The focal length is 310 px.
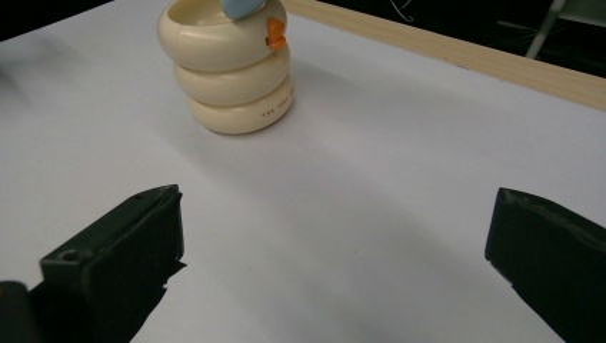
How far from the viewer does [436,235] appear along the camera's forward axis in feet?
0.68

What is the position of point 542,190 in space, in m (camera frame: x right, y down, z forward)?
(0.171, 0.014, 0.220)

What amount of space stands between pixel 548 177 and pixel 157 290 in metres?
0.27

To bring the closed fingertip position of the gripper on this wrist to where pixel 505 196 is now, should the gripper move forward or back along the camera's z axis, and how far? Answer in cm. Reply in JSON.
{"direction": "back", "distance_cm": 3.4}

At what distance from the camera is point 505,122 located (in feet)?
0.89

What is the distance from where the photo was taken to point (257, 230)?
221mm

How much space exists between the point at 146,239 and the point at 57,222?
9.31 inches

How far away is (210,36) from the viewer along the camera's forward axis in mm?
216

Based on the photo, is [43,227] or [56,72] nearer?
[43,227]

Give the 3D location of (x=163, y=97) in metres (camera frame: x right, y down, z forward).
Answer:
(-0.152, -0.080, 0.339)

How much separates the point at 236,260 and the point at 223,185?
2.69 inches

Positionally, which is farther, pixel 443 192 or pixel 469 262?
pixel 443 192

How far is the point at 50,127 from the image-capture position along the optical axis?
323 millimetres

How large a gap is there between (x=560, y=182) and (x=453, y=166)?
0.07m

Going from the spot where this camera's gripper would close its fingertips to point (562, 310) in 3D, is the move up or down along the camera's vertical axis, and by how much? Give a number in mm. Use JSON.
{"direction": "down", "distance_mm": 24}

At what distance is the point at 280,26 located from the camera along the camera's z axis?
0.23m

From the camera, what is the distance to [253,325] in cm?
18.0

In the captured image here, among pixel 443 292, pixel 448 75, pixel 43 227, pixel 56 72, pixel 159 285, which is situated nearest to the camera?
pixel 159 285

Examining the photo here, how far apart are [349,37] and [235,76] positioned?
0.21m

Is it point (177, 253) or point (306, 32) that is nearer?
point (177, 253)

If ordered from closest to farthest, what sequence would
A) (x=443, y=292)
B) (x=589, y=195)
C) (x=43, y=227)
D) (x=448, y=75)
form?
(x=443, y=292), (x=589, y=195), (x=43, y=227), (x=448, y=75)

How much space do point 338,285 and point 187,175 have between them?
153 mm

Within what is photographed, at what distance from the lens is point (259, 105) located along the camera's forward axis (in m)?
0.27

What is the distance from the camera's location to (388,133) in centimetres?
27.3

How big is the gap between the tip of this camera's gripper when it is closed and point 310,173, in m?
0.14

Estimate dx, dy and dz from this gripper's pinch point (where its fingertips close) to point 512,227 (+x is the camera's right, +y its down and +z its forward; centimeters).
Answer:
(4.3, 0.8, -3.5)

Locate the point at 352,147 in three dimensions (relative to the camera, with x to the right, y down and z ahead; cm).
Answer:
(4.2, -2.0, 26.6)
